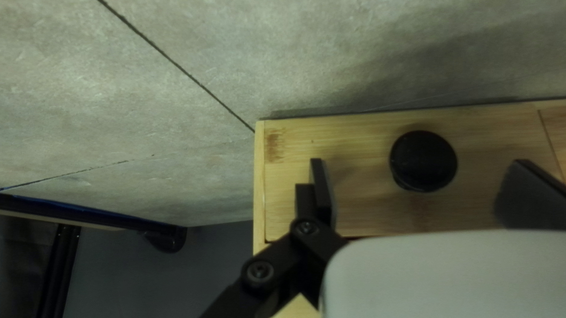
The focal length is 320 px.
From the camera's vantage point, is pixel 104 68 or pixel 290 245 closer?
pixel 290 245

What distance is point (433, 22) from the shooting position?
0.434 ft

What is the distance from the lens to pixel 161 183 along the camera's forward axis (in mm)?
333

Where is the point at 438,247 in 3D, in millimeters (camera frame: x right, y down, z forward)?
(38, 22, 77)

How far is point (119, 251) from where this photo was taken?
0.676 metres

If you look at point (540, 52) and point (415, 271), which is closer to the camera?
point (415, 271)

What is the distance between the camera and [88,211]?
42.0cm

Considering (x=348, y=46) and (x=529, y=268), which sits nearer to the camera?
(x=529, y=268)

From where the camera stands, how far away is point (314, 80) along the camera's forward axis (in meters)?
0.167

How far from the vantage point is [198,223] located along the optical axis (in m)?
0.569

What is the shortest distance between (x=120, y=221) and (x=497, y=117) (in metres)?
0.478

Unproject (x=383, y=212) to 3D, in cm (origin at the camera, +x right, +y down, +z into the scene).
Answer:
(5.3, 2.8, 16.8)

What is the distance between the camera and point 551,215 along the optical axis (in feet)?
0.396

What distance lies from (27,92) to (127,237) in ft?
1.913

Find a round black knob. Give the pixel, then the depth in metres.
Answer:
[424,160], 0.162 metres

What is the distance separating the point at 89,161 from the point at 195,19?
20.1 centimetres

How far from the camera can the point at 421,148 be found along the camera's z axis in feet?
0.540

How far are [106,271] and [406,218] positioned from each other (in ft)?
2.322
